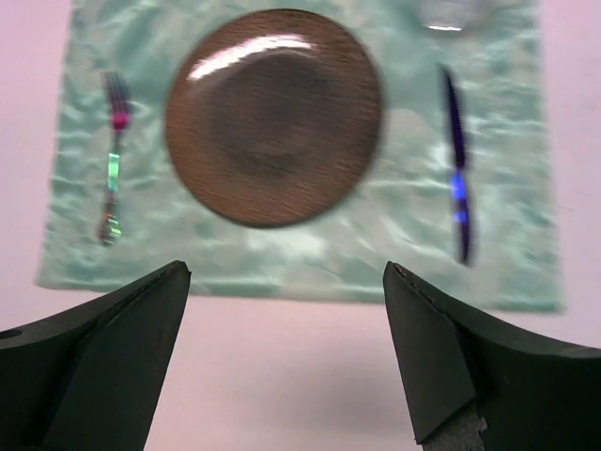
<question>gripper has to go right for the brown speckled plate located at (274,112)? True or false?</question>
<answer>false</answer>
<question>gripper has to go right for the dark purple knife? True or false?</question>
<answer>true</answer>
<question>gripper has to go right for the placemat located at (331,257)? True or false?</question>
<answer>true</answer>
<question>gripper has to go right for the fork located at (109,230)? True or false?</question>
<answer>false</answer>
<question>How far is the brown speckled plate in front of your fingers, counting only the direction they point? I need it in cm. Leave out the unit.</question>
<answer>27.9</answer>
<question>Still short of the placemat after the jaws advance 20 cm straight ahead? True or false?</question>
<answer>false</answer>
